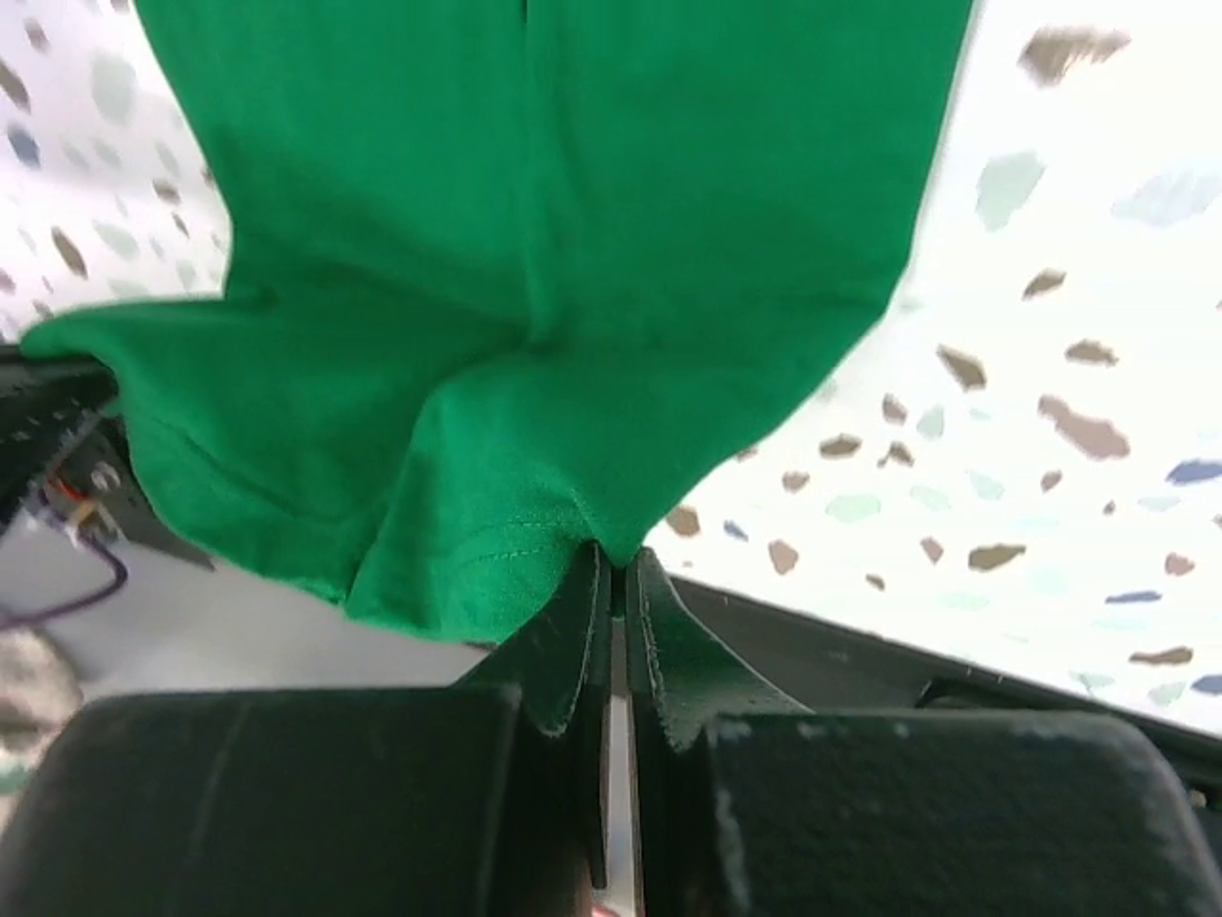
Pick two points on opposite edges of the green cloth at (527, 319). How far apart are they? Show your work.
Physical size ≈ 21.8 cm
Endpoints: (54, 319), (875, 319)
Size in pixels = 875 − 54 = 821 px
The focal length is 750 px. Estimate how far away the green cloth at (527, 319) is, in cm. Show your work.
Depth = focal length × physical size / size in pixels = 750 × 21.8 / 821 = 19.9 cm
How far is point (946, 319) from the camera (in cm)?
20.3
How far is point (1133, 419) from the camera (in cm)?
20.5
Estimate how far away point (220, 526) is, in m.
0.198
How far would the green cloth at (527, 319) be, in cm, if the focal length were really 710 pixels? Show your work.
Depth = focal length × physical size / size in pixels = 710 × 21.8 / 821 = 18.9 cm
